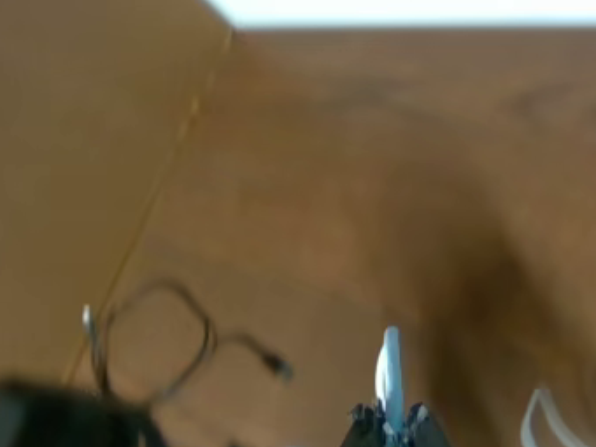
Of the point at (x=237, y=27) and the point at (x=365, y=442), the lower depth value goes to the point at (x=365, y=442).
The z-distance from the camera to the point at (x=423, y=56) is 68.0 cm.
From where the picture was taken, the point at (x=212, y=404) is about 67.7 cm away.
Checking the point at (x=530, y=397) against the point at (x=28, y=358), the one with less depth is the point at (x=530, y=397).
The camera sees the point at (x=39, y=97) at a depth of 75.5 cm.
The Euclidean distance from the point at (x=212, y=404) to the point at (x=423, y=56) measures 48.2 cm.
